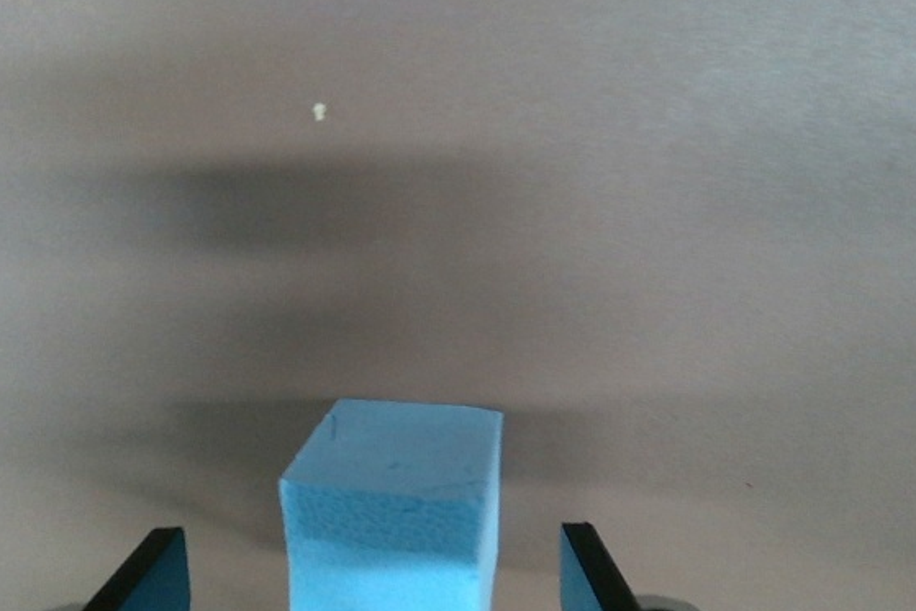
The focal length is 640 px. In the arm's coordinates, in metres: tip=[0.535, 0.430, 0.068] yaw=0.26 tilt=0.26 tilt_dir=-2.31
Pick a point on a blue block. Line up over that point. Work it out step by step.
Blue block: pixel (394, 557)
Going straight down, the gripper lands at: (376, 536)
Error right in the picture: about 0.005 m
Error up in the picture: about -0.006 m
Picture right, in the arm's axes = (cos(yaw), sin(yaw)) = (cos(0.26), sin(0.26)) = (0.966, 0.257)
Picture up, in the arm's axes = (-sin(yaw), cos(yaw)) = (-0.257, 0.966)
Move = error right * picture right + error up * picture up = 0.005 * (0.966, 0.257) + (-0.006) * (-0.257, 0.966) = (0.006, -0.005) m
Target = tip + move = (0.535, 0.430) + (0.006, -0.005) = (0.541, 0.425) m
Distance to move = sqrt(0.006^2 + (-0.005)^2) = 0.008 m
Lined up before the move (within 0.02 m)? 0.008 < 0.02, so yes
